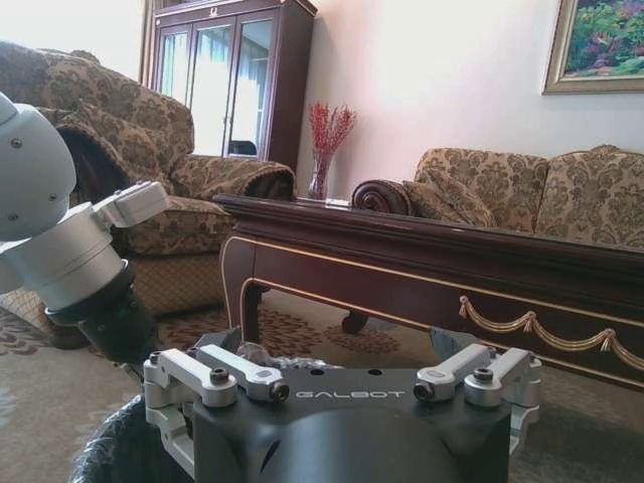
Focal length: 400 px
> Judge whether pixel (x=446, y=140) lies more than 3.9 feet away from the camera.
yes
> From the camera, how far is pixel (x=444, y=81)?
9.0 feet
> Of pixel (x=492, y=91) and pixel (x=368, y=234), which sits deeper in the scene?
pixel (x=492, y=91)
